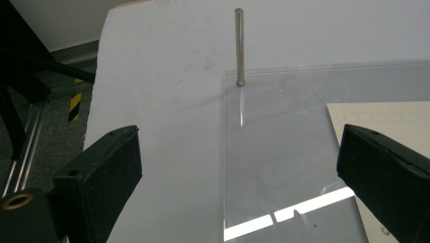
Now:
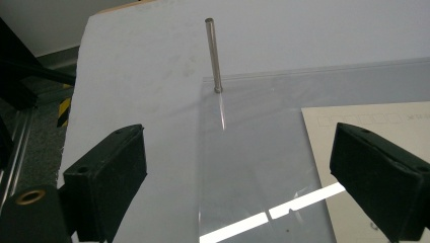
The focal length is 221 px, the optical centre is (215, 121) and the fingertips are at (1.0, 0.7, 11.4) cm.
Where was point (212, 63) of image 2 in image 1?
[237, 55]
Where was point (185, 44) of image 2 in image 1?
[205, 37]
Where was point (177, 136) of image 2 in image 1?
[199, 128]
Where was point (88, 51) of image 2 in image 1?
[108, 43]
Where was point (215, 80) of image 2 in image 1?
[238, 73]
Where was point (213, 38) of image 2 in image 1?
[241, 29]
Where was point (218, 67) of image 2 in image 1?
[242, 59]
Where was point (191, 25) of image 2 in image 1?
[211, 20]
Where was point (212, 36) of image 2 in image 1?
[240, 26]
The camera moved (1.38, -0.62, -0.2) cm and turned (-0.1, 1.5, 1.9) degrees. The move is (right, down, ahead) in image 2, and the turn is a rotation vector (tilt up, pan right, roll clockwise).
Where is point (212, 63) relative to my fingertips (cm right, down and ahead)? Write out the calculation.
Match in image 1: (237, 55)
Lens distortion: small
Without the rotation = (237, 55) rotated by (0.1, -1.5, -1.9) degrees = (229, 54)
Shift in x = 229 - 212 = 17 px
Pixels from centre = 229 - 215 = 14 px
Depth = (focal length · move right - pixels from centre · move ahead) / shift = (221 · 1.38 - 14 · (-0.2)) / 17 = (304.98 - (-2.8)) / 17 = 307.78 / 17 = 18.1 cm
Right of the camera = (x - centre x) · depth / focal length = (212 - 215) · 18.1 / 221 = -0.2 cm
Down from the camera = (y - centre y) · depth / focal length = (63 - 121) · 18.1 / 221 = -4.8 cm
From the fingertips = (right, down, depth) - fingertips = (-0.2, -4.8, 18.1) - (1.0, 0.7, 11.4) = (-1.2, -5.5, 6.7) cm
Would the fingertips close on that exact spot? no
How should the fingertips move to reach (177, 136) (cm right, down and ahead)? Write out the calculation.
Match in image 1: (199, 128)
Lens distortion: small
Without the rotation = (199, 128) rotated by (0.1, -1.5, -1.9) degrees = (193, 128)
Shift in x = 193 - 177 = 16 px
Pixels from centre = 193 - 215 = -22 px
Depth = (focal length · move right - pixels from centre · move ahead) / shift = (221 · 1.38 - (-22) · (-0.2)) / 16 = (304.98 - 4.4) / 16 = 300.58 / 16 = 18.8 cm
Right of the camera = (x - centre x) · depth / focal length = (177 - 215) · 18.8 / 221 = -3.2 cm
Down from the camera = (y - centre y) · depth / focal length = (136 - 121) · 18.8 / 221 = 1.3 cm
From the fingertips = (right, down, depth) - fingertips = (-3.2, 1.3, 18.8) - (1.0, 0.7, 11.4) = (-4.2, 0.6, 7.4) cm
Would the fingertips close on that exact spot? no
